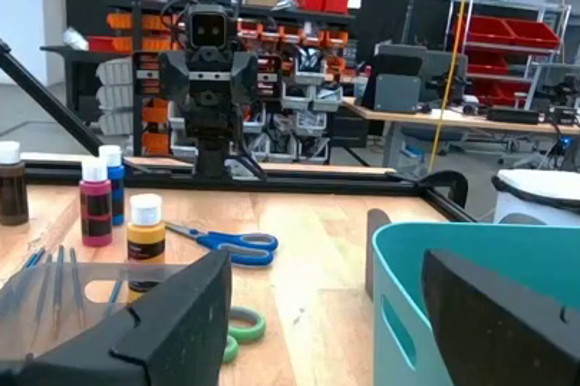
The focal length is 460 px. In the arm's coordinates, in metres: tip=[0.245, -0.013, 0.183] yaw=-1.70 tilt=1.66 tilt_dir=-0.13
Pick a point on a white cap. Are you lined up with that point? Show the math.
White cap: pixel (145, 208)
Spot straight below the gripper: below the image
Offset right in the image ~ -0.127 m
Offset up in the image ~ 0.302 m
Image right, in the arm's axes = (cos(yaw), sin(yaw)) = (cos(-1.70), sin(-1.70)) = (-0.129, -0.992)
Image up, in the arm's axes = (-sin(yaw), cos(yaw)) = (0.992, -0.129)
Move = offset right * image right + offset up * image up = -0.127 * (-0.129, -0.992) + 0.302 * (0.992, -0.129) = (0.316, 0.087) m
Goal = tip + move = (0.245, -0.013) + (0.316, 0.087) = (0.561, 0.074) m
Distance to move = sqrt(0.316**2 + 0.087**2) = 0.328 m
Lined up (within 0.02 m)? 0.328 >= 0.02, so no
